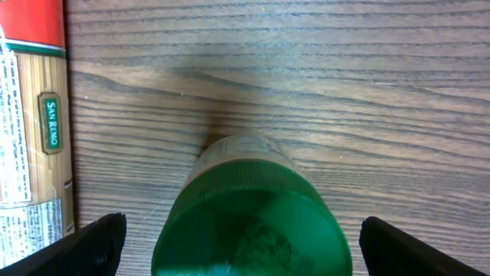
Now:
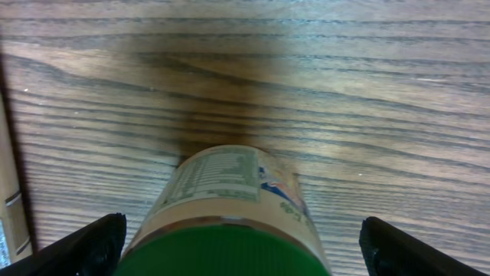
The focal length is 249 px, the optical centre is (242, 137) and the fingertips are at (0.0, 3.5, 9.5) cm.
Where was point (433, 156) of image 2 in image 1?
[393, 141]
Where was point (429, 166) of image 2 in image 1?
[392, 149]
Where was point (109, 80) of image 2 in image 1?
[150, 88]
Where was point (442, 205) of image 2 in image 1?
[405, 180]
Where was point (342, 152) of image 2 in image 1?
[326, 139]
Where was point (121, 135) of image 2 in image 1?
[156, 130]
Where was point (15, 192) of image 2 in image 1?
[69, 180]
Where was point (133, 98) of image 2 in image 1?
[167, 101]
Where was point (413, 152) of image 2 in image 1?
[379, 138]
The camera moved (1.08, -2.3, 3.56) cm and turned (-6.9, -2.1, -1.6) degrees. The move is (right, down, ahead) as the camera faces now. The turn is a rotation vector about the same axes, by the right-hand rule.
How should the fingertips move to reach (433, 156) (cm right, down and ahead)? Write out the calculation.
Same point in image 1: (393, 141)
Lens distortion: small
Without the rotation = (393, 141) rotated by (6.9, 2.1, 1.6) degrees = (407, 115)
Shift in y = 115 - 156 = -41 px
Pixels from centre = 115 - 137 = -22 px
Depth = (focal length × move down - pixels from centre × move ahead) / shift = (249 × (-2.3) - (-22) × 3.56) / (-41) = (-572.7 - (-78.32)) / (-41) = -494.38 / (-41) = 12.1 cm
Right of the camera = (x - centre x) × depth / focal length = (433 - 242) × 12.1 / 249 = 9.3 cm
Down from the camera = (y - centre y) × depth / focal length = (156 - 137) × 12.1 / 249 = 0.9 cm
Offset = (right, down, depth) - fingertips = (9.3, 0.9, 12.1) - (0.0, 3.5, 9.5) = (9.3, -2.6, 2.6) cm
Is that point where the fingertips would close? no
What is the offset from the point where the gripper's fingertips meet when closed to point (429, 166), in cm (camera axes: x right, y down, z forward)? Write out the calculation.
Same point in image 1: (392, 149)
Lens distortion: small
Without the rotation = (392, 149) rotated by (6.9, 2.1, 1.6) degrees = (405, 123)
Shift in y = 123 - 166 = -43 px
Pixels from centre = 123 - 137 = -14 px
Depth = (focal length × move down - pixels from centre × move ahead) / shift = (249 × (-2.3) - (-14) × 3.56) / (-43) = (-572.7 - (-49.84)) / (-43) = -522.86 / (-43) = 12.2 cm
Right of the camera ≈ 9.3 cm
Down from the camera ≈ 1.5 cm
Offset = (right, down, depth) - fingertips = (9.3, 1.5, 12.2) - (0.0, 3.5, 9.5) = (9.3, -2.0, 2.7) cm
Is that point where the fingertips would close? no
